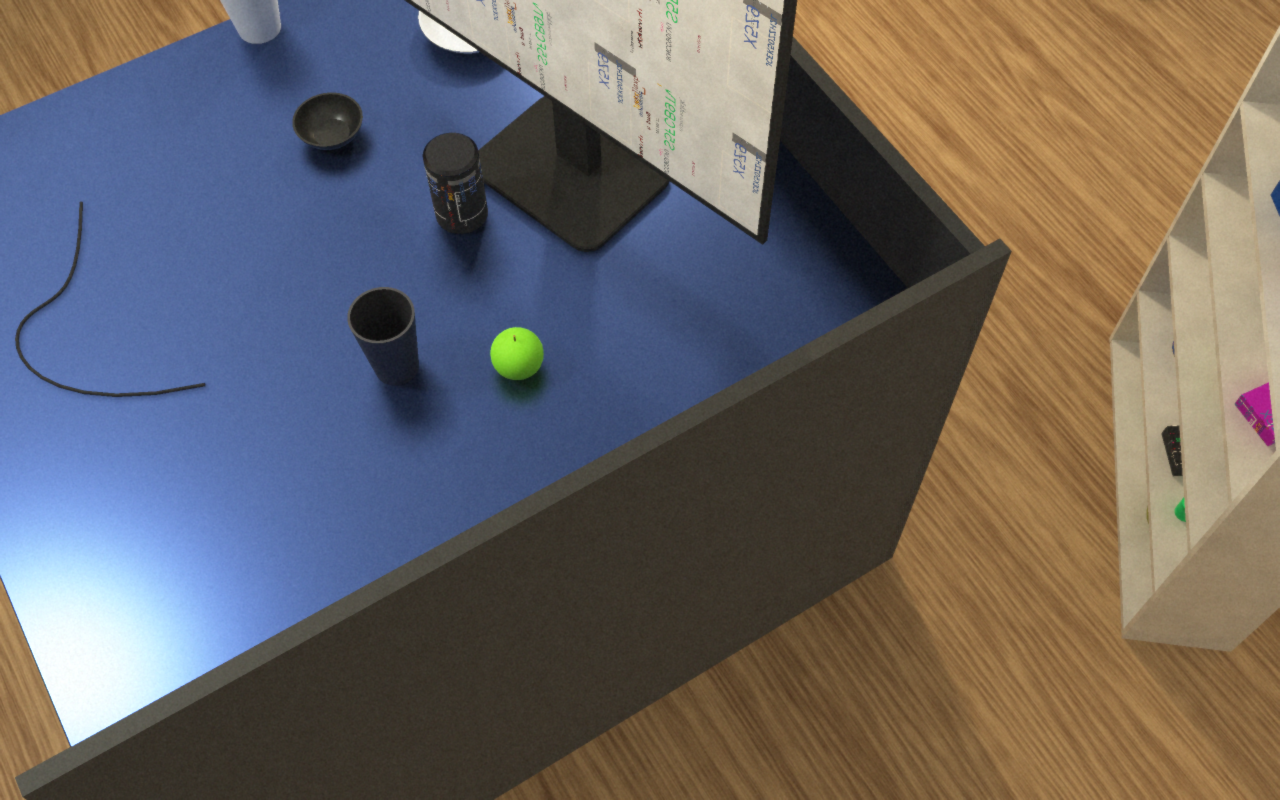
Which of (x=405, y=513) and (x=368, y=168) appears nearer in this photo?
(x=405, y=513)

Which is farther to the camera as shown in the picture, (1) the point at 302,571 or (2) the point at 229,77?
(2) the point at 229,77

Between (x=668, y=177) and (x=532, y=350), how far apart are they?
255 mm

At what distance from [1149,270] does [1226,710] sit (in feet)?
2.265

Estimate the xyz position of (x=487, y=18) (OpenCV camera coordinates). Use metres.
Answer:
(-0.181, -0.452, 1.629)

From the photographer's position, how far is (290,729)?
1.398 meters

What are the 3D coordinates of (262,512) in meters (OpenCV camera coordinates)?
(-0.420, 0.125, 1.530)

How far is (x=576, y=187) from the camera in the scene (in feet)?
5.710

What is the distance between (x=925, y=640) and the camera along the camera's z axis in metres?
2.125

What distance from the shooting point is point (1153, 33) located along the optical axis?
2.749 metres

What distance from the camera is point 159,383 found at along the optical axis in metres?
1.613

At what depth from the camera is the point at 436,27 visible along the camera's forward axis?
1.880 metres

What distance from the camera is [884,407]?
5.350ft

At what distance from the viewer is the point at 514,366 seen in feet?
5.153

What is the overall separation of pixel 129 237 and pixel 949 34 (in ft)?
5.613

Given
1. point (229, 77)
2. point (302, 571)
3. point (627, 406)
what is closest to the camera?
point (302, 571)

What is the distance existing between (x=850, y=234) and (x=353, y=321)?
2.035 feet
